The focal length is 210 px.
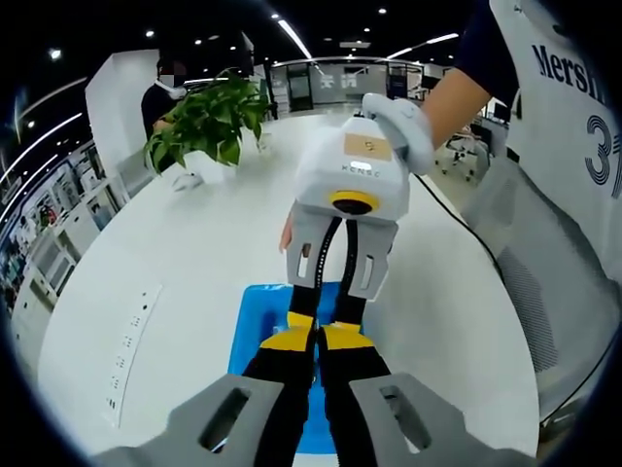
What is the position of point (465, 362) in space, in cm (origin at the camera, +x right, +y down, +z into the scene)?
(17.5, 14.7, 15.5)

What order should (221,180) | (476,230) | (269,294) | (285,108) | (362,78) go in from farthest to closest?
1. (285,108)
2. (362,78)
3. (221,180)
4. (476,230)
5. (269,294)

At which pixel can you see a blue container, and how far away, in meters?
[255,321], 0.214 meters

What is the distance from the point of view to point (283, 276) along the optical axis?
291 millimetres

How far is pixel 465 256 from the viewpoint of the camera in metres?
0.275

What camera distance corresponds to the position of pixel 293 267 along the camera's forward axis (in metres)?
0.160

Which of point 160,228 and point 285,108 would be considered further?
point 285,108

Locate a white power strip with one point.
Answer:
[131, 341]

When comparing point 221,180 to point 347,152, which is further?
point 221,180

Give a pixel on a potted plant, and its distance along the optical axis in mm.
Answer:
(210,122), 413 mm

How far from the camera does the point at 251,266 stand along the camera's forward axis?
31.2 cm

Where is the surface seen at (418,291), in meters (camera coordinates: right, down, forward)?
(0.140, 0.075, 0.245)

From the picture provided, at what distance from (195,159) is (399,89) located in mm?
6264

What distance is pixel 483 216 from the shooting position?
314mm

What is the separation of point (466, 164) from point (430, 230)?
3.030m

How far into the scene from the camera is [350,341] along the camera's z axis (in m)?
0.088

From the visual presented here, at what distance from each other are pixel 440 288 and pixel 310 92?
6617mm

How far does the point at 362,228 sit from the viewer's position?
0.157 m

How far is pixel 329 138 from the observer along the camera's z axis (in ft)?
0.335

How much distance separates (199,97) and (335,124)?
0.847 m
